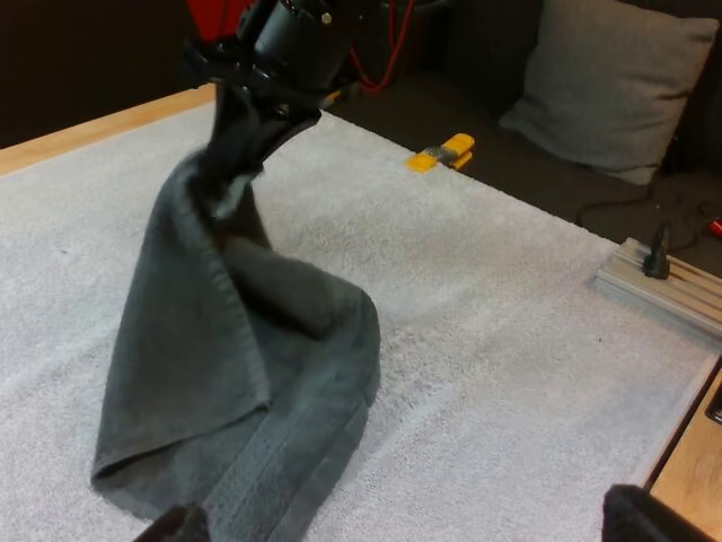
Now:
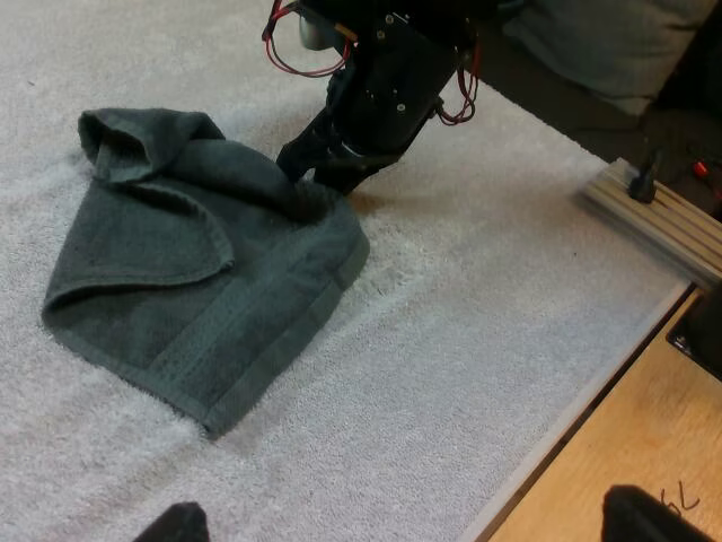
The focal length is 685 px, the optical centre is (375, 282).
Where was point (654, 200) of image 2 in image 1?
[670, 275]
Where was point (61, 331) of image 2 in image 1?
[110, 491]
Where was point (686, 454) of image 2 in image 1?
out of view
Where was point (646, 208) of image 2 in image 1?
[664, 284]
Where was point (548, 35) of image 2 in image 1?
[544, 123]
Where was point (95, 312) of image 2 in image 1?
[140, 466]
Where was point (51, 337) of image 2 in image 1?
[100, 498]
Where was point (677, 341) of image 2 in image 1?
[717, 416]
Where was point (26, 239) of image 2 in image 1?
[70, 403]
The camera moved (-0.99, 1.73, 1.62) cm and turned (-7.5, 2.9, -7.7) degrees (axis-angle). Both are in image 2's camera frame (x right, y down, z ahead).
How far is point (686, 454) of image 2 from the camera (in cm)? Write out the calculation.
Match in image 1: out of view, so can't triangulate
Estimated depth ≈ 43.7 cm
